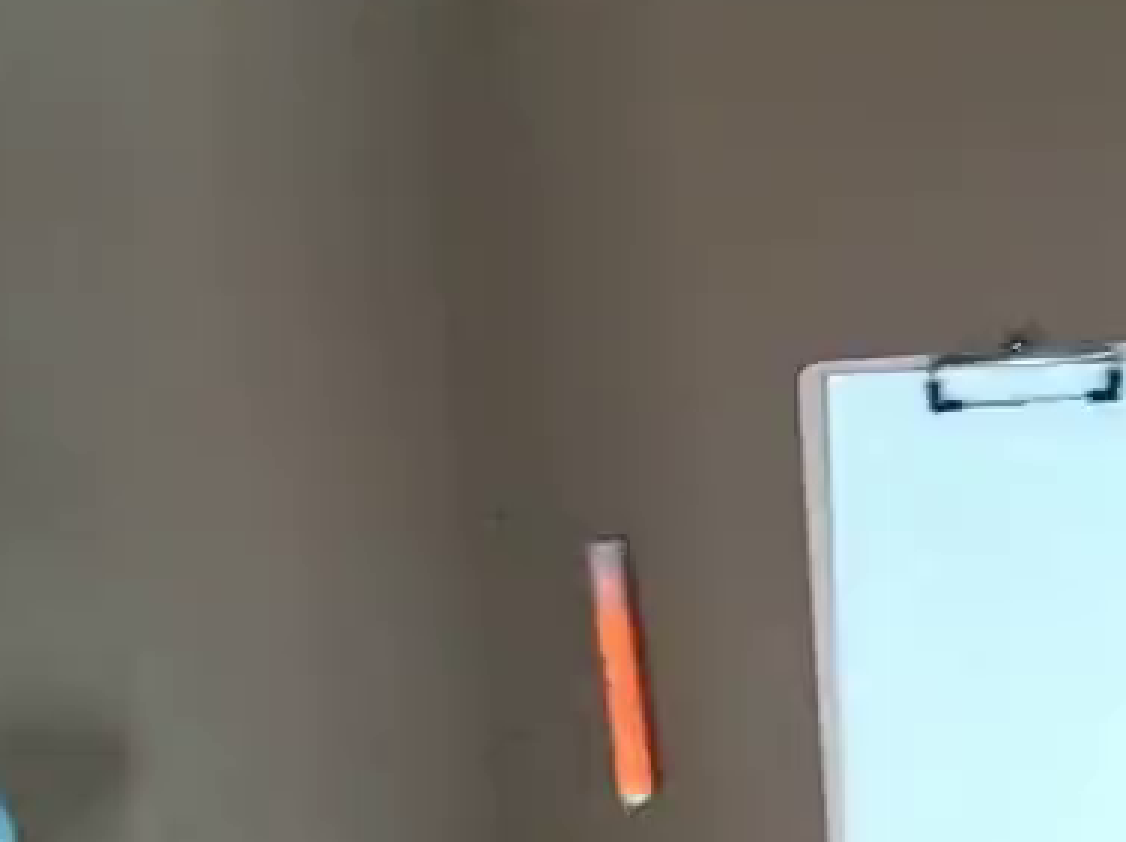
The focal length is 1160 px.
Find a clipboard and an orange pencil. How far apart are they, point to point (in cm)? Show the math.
Clipboard: at (1031, 509), depth ≈ 58.2 cm
Orange pencil: at (625, 697), depth ≈ 58.6 cm
Gap across the image ≈ 22.6 cm
Depth gap = 58.6 − 58.2 = 0.4 cm
Total distance = √(gap across the image² + depth gap²) = √(22.6² + 0.4²) = 22.6 cm
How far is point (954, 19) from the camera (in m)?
0.567
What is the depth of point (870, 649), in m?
0.586
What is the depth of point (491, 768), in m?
0.589
